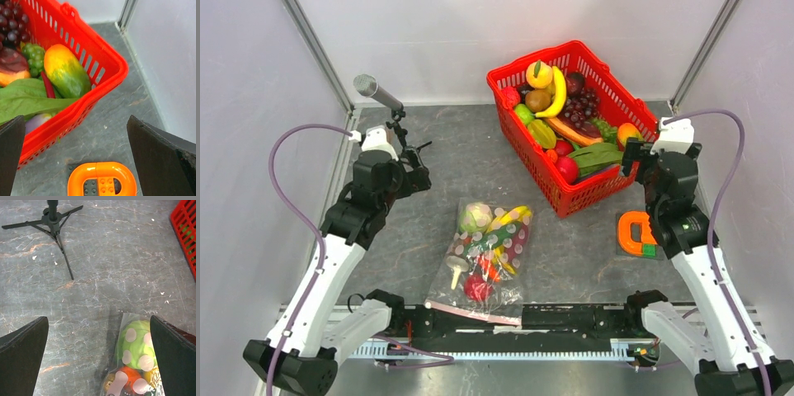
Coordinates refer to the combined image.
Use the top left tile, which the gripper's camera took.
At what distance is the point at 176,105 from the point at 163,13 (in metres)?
0.239

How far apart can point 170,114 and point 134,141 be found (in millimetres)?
395

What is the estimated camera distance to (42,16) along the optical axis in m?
0.331

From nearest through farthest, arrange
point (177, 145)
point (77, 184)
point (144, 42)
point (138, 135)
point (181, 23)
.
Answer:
point (177, 145) < point (138, 135) < point (77, 184) < point (181, 23) < point (144, 42)

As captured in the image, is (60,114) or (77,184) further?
(77,184)

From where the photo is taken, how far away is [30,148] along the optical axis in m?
0.183

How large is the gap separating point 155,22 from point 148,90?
19.0 centimetres

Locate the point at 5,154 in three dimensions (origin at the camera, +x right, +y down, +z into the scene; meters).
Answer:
(-0.056, 0.035, 0.101)

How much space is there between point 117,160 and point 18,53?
32.5 centimetres

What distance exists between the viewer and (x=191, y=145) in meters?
0.091

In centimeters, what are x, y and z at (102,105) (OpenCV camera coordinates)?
(1.0, 1.9, 48.3)

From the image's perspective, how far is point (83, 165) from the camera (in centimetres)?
37.6

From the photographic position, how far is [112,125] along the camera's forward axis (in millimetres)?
460

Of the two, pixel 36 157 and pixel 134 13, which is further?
pixel 134 13

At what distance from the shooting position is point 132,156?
0.433 metres

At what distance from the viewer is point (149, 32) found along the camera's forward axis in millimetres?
541

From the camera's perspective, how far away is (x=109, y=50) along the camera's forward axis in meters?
0.257

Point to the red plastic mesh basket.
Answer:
(81, 108)
